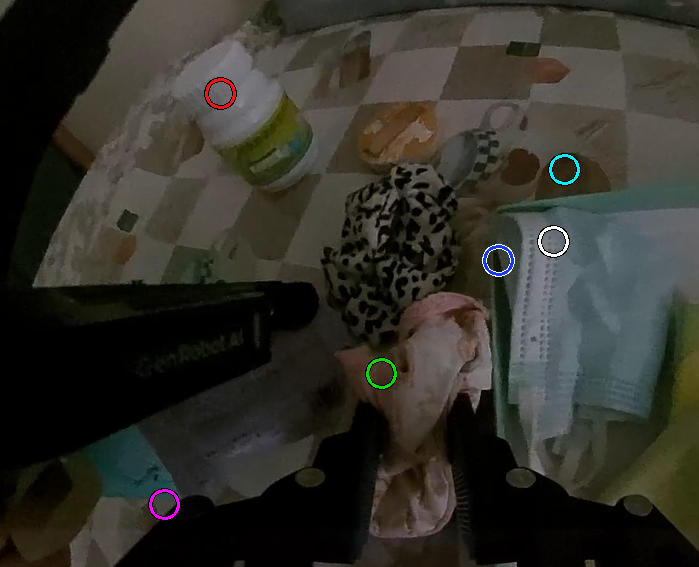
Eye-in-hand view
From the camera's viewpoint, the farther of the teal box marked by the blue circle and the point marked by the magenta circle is the point marked by the magenta circle.
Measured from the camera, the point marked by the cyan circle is 17.5cm away.
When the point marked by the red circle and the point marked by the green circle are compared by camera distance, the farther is the point marked by the red circle.
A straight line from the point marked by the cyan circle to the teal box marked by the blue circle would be 8.1cm long.
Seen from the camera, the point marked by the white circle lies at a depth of 12.1cm.
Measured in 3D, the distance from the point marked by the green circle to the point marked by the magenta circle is 19.7cm.
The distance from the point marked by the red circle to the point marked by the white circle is 18.3cm.
